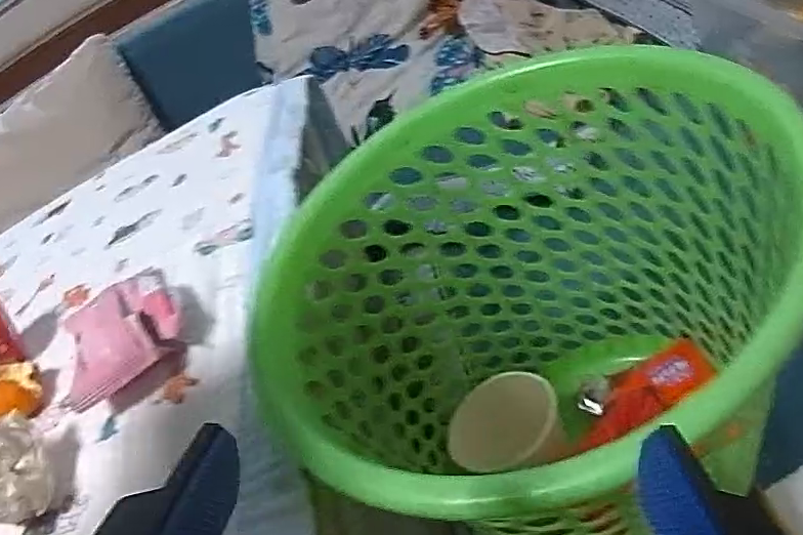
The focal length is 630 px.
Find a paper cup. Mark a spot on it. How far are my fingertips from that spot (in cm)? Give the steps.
Where the fingertips would meet: pixel (443, 442), depth ~ 12.9 cm
Paper cup: pixel (504, 427), depth ~ 39.7 cm
Ahead = object depth - fingertip depth = 39.7 - 12.9 = 26.8 cm
Right of the fingertips ~ 4.2 cm
Down from the fingertips ~ 6.7 cm
Distance = sqrt(ahead**2 + right**2 + down**2) = sqrt(26.8**2 + 4.2**2 + 6.7**2) = 27.9 cm
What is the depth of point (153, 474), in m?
0.275
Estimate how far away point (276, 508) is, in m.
0.236
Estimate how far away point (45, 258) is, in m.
0.529
